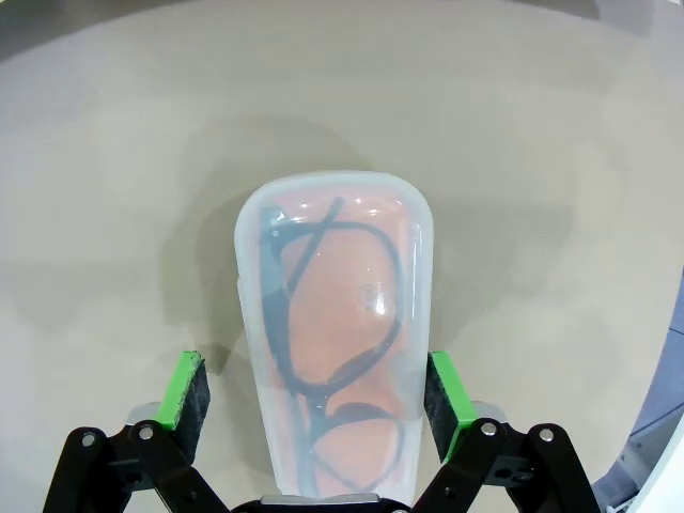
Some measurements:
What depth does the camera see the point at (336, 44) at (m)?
0.117
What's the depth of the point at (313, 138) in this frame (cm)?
12.7
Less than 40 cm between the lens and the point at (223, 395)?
yes
